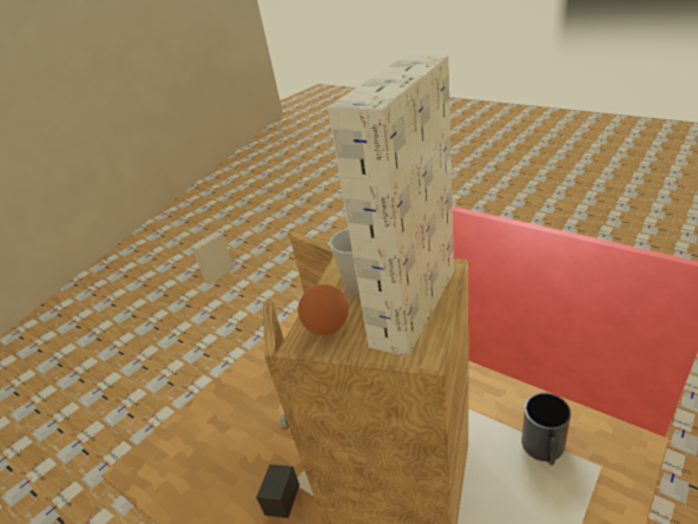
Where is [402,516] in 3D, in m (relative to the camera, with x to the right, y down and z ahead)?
(0.090, 0.419, 0.790)

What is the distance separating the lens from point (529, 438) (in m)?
0.937

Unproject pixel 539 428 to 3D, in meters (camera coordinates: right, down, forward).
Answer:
(0.366, 0.320, 0.900)

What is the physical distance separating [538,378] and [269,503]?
0.909 metres

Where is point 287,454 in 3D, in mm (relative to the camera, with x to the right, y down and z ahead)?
(-132, 419, 1071)

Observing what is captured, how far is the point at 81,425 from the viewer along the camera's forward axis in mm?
2338

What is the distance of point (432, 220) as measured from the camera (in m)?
0.602

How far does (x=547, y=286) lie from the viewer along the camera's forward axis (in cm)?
125.9

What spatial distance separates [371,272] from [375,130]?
16.5cm

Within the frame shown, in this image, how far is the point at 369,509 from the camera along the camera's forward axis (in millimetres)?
807

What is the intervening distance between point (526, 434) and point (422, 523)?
297 mm

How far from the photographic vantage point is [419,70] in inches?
20.62

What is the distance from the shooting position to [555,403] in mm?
956

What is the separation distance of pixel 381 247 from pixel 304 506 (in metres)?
0.677

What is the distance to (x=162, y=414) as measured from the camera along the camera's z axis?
7.584ft

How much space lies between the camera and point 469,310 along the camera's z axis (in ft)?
4.888
